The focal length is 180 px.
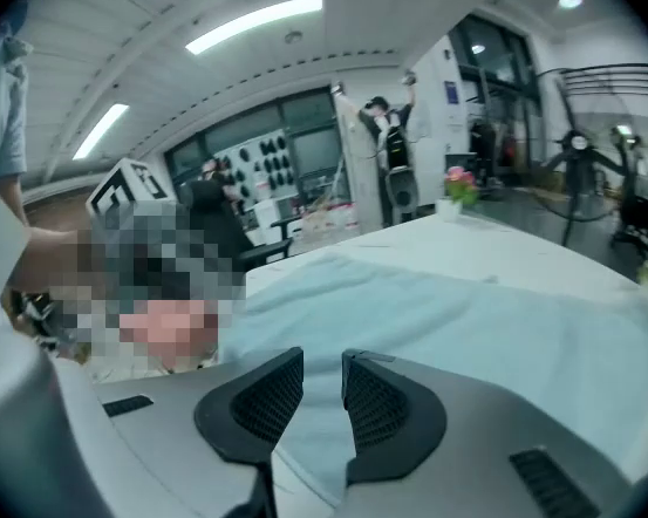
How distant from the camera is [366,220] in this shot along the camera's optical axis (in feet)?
8.775

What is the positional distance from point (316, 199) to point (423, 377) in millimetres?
3372

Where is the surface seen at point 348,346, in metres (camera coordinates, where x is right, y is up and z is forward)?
(0.028, -0.100, 0.190)

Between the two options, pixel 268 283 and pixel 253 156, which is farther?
pixel 253 156

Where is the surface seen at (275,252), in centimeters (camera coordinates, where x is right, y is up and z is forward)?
(-19.1, 2.6, 69.0)

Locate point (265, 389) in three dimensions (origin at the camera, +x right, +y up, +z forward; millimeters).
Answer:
(-27, -60, 68)

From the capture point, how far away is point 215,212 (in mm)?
953

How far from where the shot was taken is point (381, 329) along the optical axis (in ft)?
0.660

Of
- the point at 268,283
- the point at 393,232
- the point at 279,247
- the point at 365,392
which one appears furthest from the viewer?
the point at 279,247

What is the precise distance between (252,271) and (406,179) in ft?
5.950

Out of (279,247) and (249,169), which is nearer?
(279,247)

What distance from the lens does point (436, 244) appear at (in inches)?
14.43

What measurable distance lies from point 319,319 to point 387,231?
359 mm

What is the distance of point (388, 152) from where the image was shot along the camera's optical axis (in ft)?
5.524

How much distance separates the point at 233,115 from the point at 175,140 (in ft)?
4.169

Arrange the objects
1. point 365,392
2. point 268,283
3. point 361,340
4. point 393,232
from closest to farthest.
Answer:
1. point 365,392
2. point 361,340
3. point 268,283
4. point 393,232

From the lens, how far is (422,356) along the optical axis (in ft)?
0.508

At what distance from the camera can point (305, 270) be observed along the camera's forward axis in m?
0.393

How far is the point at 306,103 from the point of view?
8.498 ft

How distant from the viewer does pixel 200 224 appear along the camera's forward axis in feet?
2.644

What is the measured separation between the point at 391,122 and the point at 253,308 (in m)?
2.204

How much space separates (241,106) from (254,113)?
0.275 m

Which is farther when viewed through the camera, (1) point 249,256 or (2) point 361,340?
(1) point 249,256
